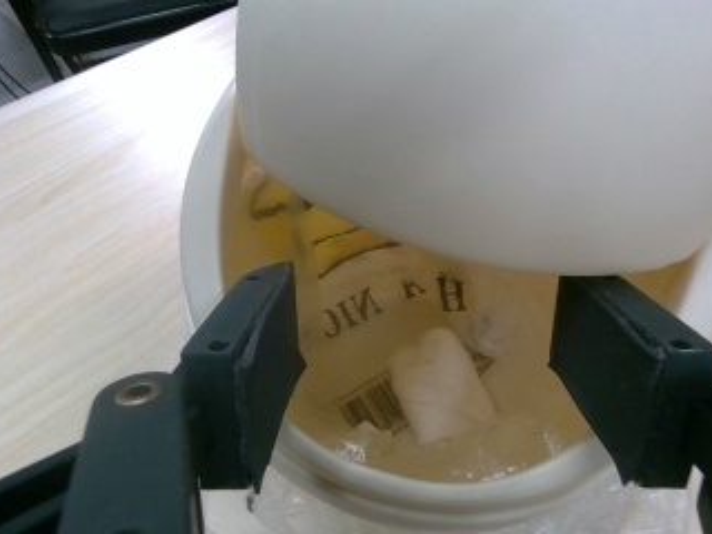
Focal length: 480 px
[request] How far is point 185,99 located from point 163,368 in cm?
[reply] They're about 21.9 cm apart.
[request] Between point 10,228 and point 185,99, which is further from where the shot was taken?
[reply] point 185,99
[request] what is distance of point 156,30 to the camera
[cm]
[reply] It's about 90.9 cm away.
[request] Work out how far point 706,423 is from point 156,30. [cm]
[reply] Estimated: 104.8 cm.
